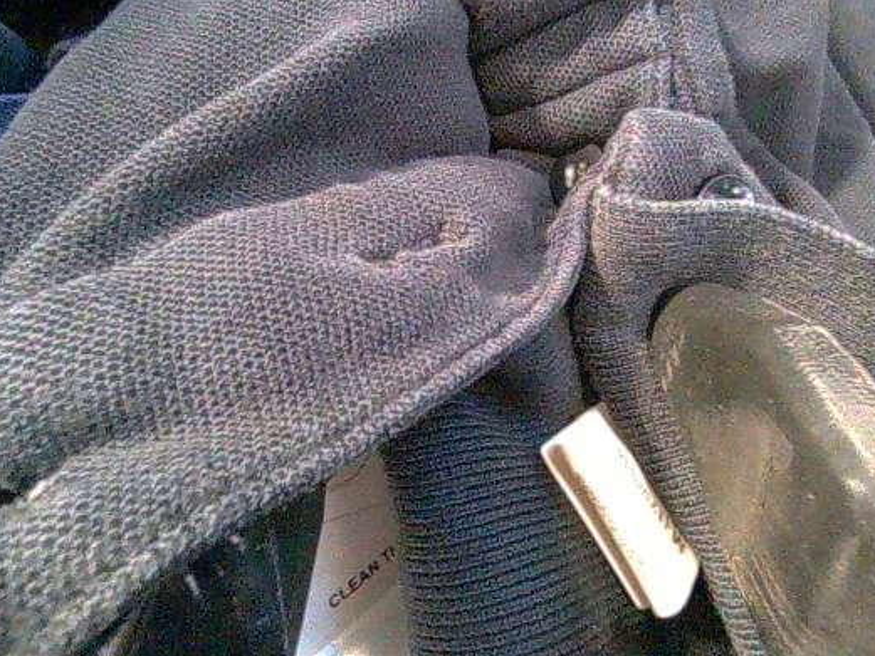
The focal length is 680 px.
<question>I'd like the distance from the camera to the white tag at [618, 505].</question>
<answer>0.090 m</answer>
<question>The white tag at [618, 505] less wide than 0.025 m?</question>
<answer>yes</answer>
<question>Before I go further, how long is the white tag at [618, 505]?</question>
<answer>0.026 m</answer>
